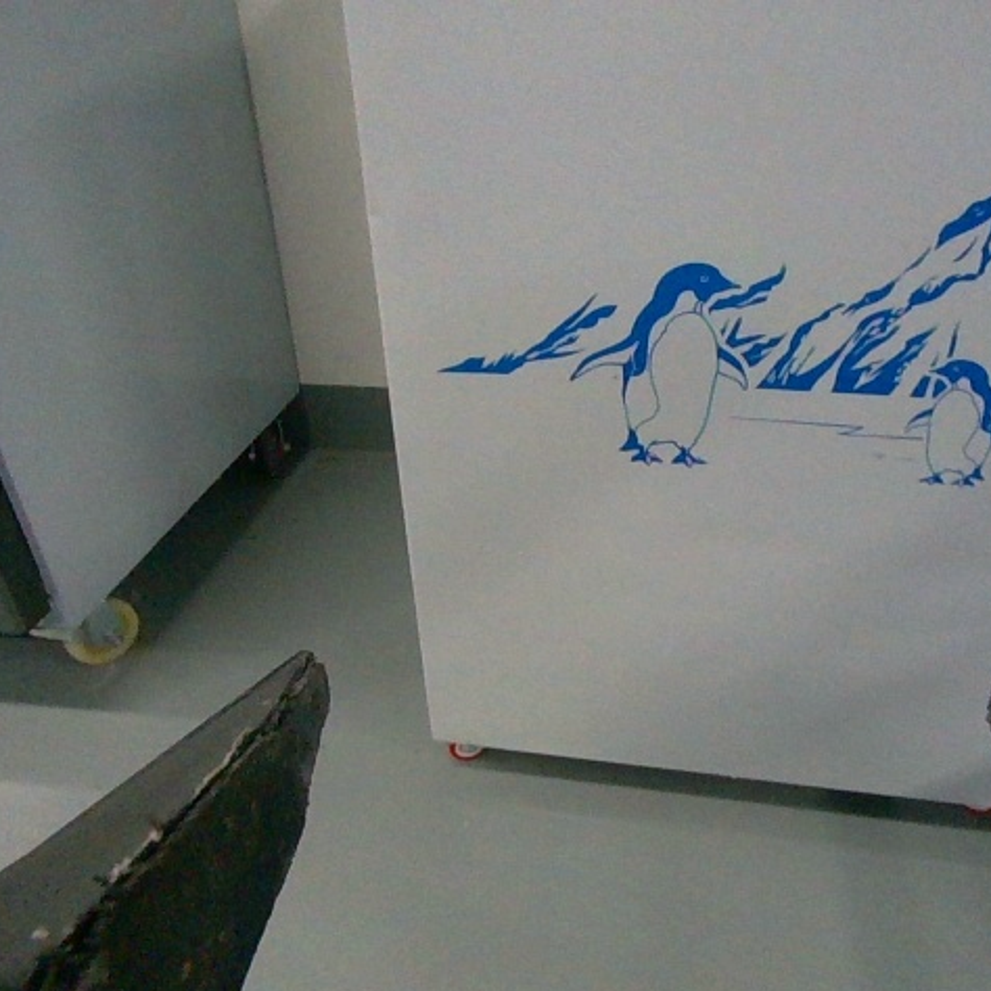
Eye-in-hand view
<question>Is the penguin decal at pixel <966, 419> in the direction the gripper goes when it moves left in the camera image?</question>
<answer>no</answer>
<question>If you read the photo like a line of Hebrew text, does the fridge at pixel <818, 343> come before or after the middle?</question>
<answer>before</answer>
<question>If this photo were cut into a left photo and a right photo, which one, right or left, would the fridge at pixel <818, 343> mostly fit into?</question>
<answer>right</answer>
